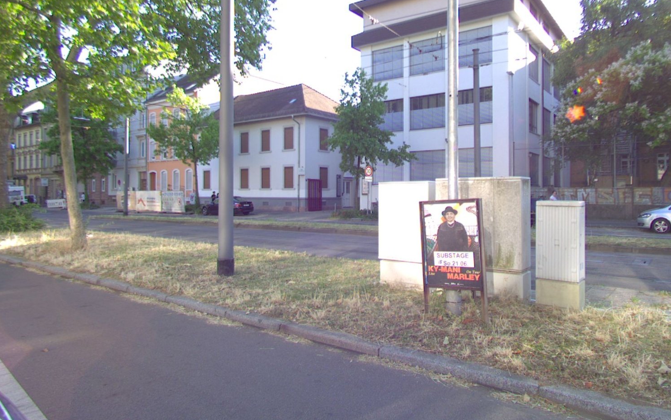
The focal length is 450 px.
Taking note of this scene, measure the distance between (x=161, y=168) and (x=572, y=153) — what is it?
4113cm

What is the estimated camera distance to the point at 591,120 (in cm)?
2274

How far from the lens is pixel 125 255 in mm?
9343

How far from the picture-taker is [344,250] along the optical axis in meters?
12.7

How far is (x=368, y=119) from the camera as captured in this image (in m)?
28.3

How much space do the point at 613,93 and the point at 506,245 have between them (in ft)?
73.5

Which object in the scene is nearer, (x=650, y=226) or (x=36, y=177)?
(x=650, y=226)

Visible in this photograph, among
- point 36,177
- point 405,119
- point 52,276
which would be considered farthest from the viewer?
point 36,177

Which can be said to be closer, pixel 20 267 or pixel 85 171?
pixel 20 267

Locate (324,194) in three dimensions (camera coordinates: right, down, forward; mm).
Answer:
(-913, -1287, 39006)

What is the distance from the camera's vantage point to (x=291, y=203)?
37988 millimetres

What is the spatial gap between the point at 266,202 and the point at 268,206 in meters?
0.48

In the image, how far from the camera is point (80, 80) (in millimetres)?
9494

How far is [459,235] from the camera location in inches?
175

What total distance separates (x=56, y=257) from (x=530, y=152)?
95.6ft

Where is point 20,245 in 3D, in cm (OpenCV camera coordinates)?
(-789, 86, 1179)

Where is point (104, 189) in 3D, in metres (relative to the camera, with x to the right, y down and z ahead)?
(-28.81, -2.56, 58.03)

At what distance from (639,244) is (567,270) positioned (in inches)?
167

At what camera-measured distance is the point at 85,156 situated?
49627mm

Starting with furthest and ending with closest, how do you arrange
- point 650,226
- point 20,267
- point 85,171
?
point 85,171 → point 650,226 → point 20,267

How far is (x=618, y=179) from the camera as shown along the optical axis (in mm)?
34063

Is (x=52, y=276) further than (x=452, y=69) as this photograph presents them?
Yes

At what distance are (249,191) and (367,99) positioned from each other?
688 inches
